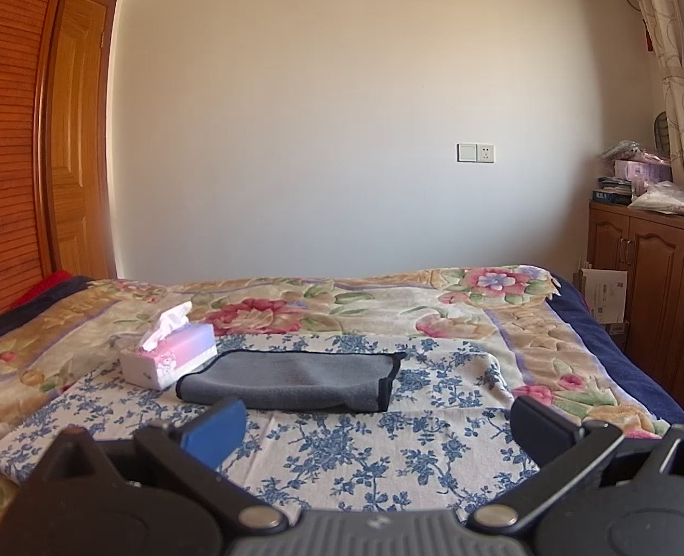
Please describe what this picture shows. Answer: The picture shows a bed with floral coverings in a bedroom, on which a tissue box and a folded grey cloth rest in front of a dark two-fingered gripper, with a plain wall behind and wooden furniture at the sides.
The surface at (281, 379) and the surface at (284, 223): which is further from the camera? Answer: The surface at (284, 223)
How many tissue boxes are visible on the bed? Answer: One tissue box.
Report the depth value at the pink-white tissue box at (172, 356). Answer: 0.558 meters
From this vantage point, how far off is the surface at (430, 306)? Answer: 0.910 meters
